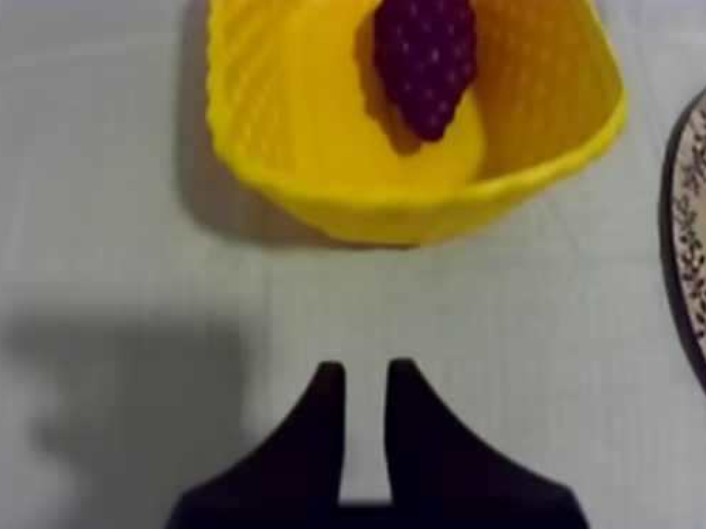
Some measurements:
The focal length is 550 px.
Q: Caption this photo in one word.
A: Tabletop
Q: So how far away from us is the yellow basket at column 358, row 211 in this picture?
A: 224 millimeters
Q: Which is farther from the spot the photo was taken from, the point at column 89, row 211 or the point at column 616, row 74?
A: The point at column 89, row 211
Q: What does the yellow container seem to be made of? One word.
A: Plastic
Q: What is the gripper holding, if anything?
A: The gripper isn't holding anything.
